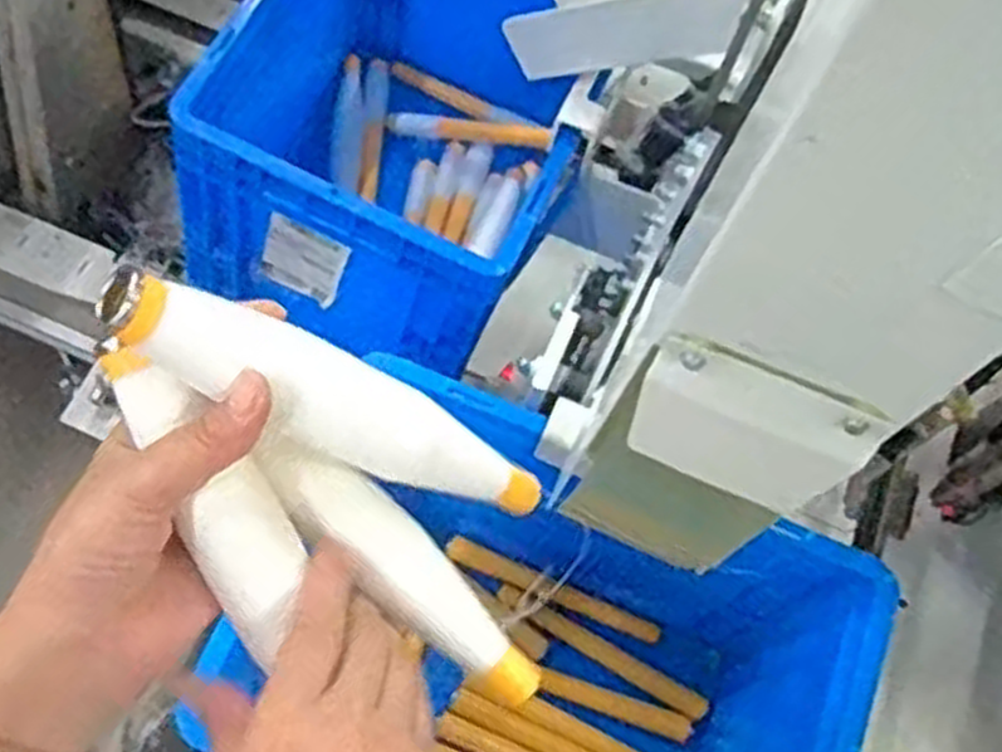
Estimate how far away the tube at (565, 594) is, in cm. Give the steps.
Opposite edges: (446, 544), (661, 634)
Actual size ≈ 21.1 cm
Size in the image = sqrt((661 - 446)^2 + (634 - 544)^2) = 233 px
Focal length ≈ 1000 px
Depth = focal length * actual size / size in the image = 1000 * 21.1 / 233 = 90.6 cm
